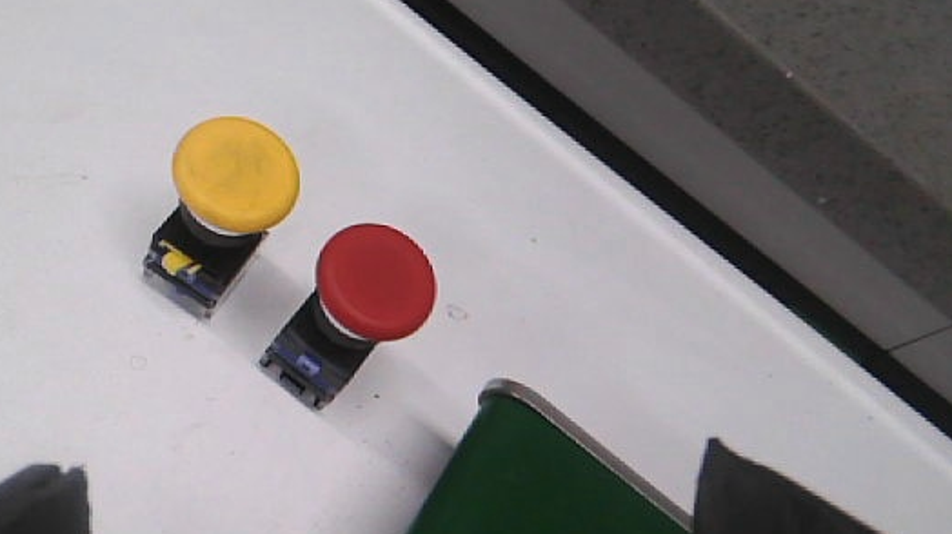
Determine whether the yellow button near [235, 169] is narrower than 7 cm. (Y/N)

Y

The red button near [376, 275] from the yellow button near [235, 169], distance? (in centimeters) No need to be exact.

5 cm

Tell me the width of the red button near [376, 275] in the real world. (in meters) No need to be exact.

0.04 m

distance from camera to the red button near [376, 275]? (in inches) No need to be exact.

11 in

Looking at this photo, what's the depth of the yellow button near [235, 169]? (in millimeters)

267 mm

